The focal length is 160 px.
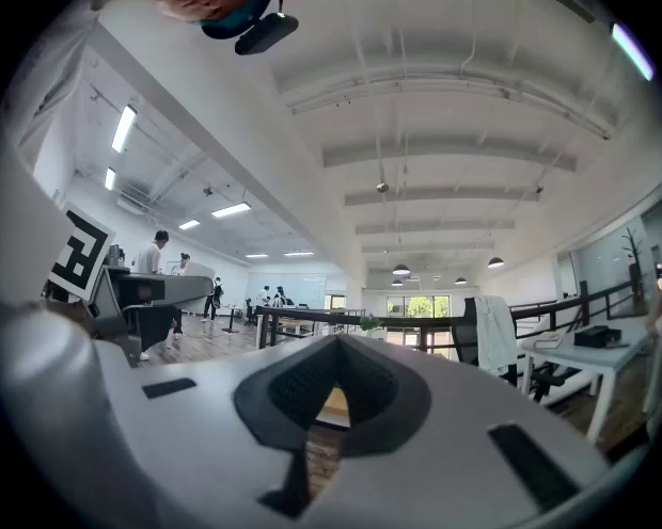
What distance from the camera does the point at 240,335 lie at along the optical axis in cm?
376.0

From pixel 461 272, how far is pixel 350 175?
6.10m

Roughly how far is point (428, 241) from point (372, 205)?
2.74m

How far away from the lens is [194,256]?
4.88 meters

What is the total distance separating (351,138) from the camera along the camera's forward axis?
2.16 m

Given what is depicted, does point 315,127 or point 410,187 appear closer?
point 315,127

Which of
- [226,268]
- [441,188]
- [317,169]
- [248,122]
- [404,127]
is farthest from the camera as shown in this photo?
[226,268]

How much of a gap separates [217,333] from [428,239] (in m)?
6.90

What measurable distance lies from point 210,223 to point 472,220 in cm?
875.0

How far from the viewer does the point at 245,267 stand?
6.54 metres

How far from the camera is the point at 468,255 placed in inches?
202.02

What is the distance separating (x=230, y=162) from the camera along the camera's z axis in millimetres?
1162

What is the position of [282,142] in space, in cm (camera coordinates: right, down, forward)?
(-62.1, -152.0, 167.5)

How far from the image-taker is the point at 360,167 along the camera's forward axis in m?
2.80

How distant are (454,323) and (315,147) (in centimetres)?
298.0

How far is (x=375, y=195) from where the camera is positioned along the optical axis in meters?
3.59

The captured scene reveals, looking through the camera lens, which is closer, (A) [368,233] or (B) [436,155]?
(B) [436,155]

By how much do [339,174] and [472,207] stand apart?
356.5cm

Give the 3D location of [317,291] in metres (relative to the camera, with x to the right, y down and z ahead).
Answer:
(-0.485, 0.990, 5.806)

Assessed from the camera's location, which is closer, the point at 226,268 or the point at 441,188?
the point at 441,188

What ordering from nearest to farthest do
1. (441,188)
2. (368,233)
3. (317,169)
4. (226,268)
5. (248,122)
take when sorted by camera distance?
(248,122), (317,169), (441,188), (368,233), (226,268)

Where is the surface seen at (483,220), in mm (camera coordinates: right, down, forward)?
(4616, -1309, 3653)

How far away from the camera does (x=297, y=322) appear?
2.68m
